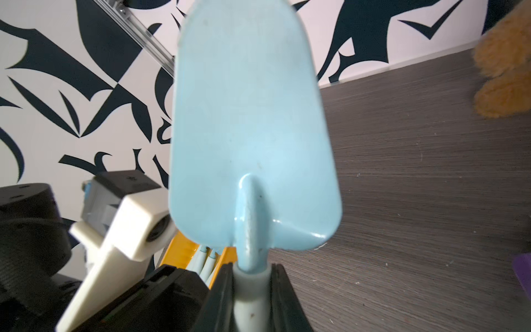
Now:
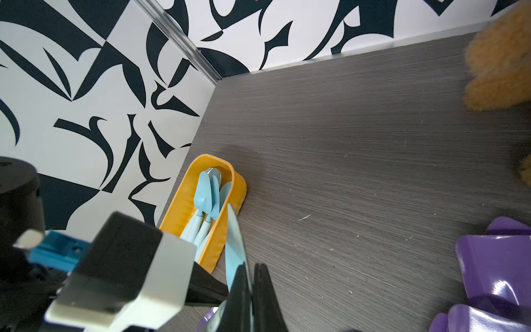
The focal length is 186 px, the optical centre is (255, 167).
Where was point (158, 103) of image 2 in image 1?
[164, 138]
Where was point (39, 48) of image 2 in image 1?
[55, 90]
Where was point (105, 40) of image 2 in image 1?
[117, 82]
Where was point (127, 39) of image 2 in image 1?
[137, 81]
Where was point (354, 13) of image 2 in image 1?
[348, 44]
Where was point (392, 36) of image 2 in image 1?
[386, 61]
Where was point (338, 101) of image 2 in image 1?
[343, 123]
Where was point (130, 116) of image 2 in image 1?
[135, 151]
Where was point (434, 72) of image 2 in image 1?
[437, 87]
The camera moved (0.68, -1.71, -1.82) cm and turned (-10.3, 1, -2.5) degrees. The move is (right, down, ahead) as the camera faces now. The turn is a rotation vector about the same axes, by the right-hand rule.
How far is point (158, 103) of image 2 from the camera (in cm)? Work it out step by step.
In image 1: (164, 138)
Lens distortion: small
Without the rotation = (164, 138) rotated by (10.3, -1, 2.5) degrees = (158, 98)
Shift in y = 98 − 103 = -5 px, too small to triangulate
Depth by eye ≈ 57.7 cm
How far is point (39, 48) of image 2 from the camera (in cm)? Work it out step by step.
In image 1: (55, 90)
Lens distortion: small, but non-square pixels can throw off triangulation
Depth by eye ≈ 38.0 cm
